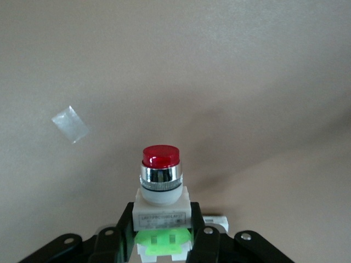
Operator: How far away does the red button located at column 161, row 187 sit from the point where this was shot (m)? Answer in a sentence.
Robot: The z-distance from the camera to the red button located at column 161, row 187 is 0.130 m.
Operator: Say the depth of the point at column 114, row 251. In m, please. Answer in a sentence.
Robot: In camera coordinates, the point at column 114, row 251 has a depth of 0.095 m.
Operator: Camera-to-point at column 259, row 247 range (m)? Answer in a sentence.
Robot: In camera coordinates, the point at column 259, row 247 has a depth of 0.100 m.
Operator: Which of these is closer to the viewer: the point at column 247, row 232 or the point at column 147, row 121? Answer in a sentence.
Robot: Between the point at column 147, row 121 and the point at column 247, row 232, the nearer to the camera turns out to be the point at column 247, row 232.
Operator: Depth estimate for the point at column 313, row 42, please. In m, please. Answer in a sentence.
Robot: The point at column 313, row 42 is at a depth of 0.178 m.
